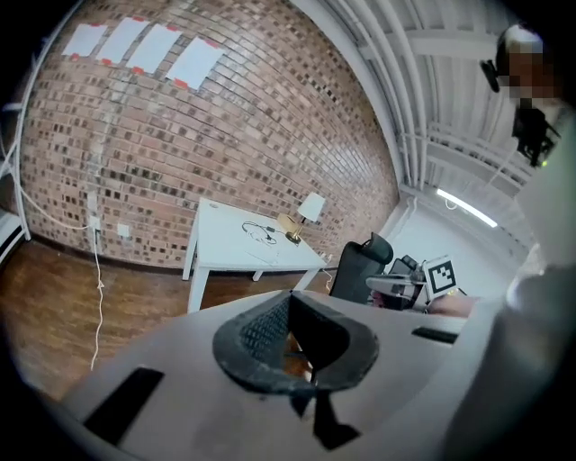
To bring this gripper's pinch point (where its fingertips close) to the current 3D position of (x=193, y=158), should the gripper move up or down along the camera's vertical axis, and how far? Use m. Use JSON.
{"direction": "up", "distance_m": 0.461}

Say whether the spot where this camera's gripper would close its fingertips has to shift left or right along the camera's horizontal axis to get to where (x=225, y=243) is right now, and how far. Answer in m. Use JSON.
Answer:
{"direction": "left", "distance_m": 0.284}

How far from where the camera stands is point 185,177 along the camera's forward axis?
70.3cm

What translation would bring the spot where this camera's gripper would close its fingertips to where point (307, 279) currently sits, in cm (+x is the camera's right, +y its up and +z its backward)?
(13.1, -36.0, -88.1)

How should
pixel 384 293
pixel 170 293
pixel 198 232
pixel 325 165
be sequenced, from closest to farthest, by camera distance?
pixel 384 293 < pixel 198 232 < pixel 170 293 < pixel 325 165

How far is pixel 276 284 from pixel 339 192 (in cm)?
136.9

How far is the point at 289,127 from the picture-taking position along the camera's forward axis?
34.26 inches

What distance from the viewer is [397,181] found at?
246.2 cm

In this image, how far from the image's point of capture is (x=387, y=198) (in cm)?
257.9

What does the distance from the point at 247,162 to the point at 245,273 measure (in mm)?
1172

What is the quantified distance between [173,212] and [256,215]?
607 mm

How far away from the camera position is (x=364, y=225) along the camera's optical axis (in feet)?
8.28

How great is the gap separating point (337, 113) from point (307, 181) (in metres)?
0.69

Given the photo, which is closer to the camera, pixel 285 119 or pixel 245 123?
pixel 245 123

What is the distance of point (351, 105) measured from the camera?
99.2cm

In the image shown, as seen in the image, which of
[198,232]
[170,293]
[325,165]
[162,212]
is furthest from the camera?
[325,165]

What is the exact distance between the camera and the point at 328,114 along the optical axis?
3.113 feet

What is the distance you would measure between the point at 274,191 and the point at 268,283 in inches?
42.56

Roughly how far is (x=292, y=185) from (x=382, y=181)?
1.91 meters

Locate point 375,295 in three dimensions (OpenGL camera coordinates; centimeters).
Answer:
(20.5, -16.7, -27.0)

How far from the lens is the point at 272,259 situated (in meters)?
0.64

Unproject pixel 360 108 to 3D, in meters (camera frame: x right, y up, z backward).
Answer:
(0.738, 1.214, -1.052)

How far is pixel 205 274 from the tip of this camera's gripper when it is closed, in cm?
51.1

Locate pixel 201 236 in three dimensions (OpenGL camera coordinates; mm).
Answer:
(-361, -45, -500)

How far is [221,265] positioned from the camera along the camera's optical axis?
452 millimetres

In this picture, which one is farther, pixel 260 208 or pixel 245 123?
pixel 260 208

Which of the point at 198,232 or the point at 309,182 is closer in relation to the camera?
the point at 198,232
